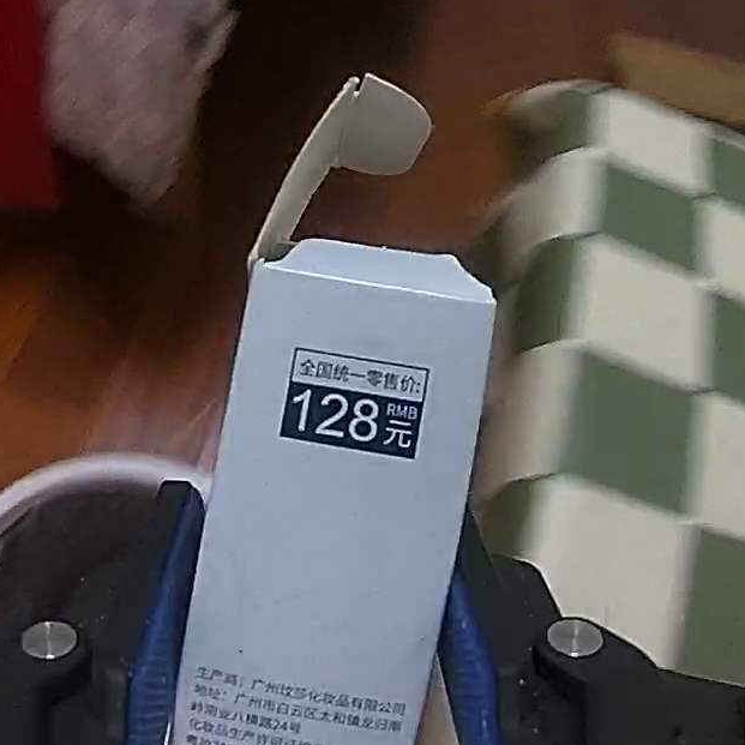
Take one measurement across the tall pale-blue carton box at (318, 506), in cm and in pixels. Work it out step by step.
True size ≈ 3.4 cm
Edge pixels: (209, 488), (460, 531)
Size in pixels = √((460 − 209)² + (531 − 488)²) = 255 px
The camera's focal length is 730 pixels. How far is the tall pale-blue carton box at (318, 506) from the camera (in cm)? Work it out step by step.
Distance = focal length × true size ÷ size in pixels = 730 × 3.4 ÷ 255 = 9.7 cm
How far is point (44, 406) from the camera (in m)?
0.79
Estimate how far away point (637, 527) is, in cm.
31.1
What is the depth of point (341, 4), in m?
1.24
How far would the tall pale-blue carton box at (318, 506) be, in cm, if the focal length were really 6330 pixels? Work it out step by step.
Distance = focal length × true size ÷ size in pixels = 6330 × 3.4 ÷ 255 = 84.4 cm
